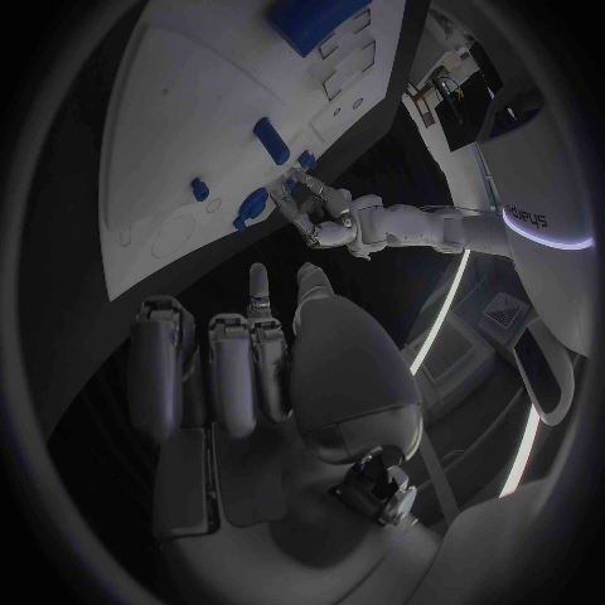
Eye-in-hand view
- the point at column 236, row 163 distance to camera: 145 millimeters.
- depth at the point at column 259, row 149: 154 millimeters.
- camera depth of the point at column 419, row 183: 1048 millimeters.
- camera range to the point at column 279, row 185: 310 millimeters.
